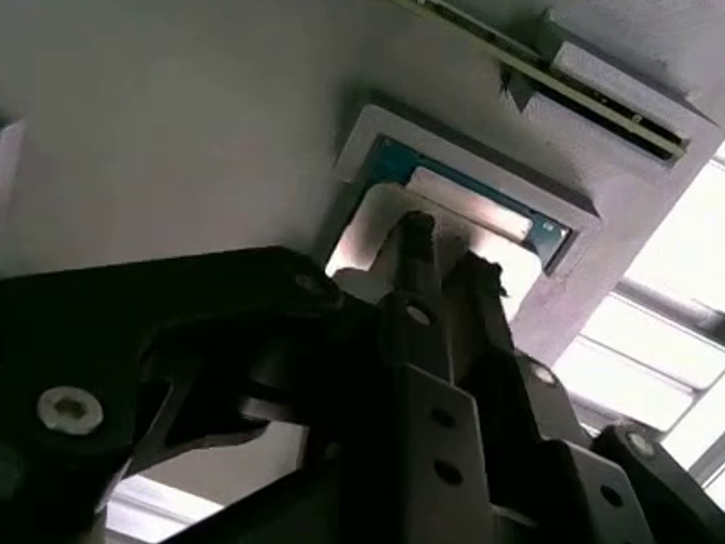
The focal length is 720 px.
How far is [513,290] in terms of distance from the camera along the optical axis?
161 mm

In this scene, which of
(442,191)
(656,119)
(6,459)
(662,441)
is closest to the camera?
(6,459)

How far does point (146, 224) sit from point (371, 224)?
0.06 m

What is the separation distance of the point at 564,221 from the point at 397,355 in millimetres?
71

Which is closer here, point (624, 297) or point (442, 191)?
point (442, 191)

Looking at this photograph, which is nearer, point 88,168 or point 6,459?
point 6,459

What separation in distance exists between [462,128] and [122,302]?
9.5 cm

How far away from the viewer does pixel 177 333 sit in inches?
3.57

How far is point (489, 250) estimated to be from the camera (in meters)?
0.16

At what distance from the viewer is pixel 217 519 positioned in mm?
72

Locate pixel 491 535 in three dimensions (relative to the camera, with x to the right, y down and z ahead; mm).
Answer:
(14, 28, 74)

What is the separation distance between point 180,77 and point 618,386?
5.49 inches

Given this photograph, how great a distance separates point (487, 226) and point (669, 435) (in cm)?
9.8

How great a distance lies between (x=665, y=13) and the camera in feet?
0.48

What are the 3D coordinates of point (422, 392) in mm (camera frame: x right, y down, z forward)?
(8, 16, 92)

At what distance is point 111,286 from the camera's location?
91 millimetres

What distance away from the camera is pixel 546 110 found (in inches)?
5.32

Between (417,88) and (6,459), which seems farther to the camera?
(417,88)

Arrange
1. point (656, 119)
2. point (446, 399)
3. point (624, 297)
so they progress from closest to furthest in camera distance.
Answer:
1. point (446, 399)
2. point (656, 119)
3. point (624, 297)

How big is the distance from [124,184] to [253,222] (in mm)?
31

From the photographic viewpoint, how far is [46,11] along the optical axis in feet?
0.51

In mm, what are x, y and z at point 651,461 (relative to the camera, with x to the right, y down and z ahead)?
(45, 29, 109)

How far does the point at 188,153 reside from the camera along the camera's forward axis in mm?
168
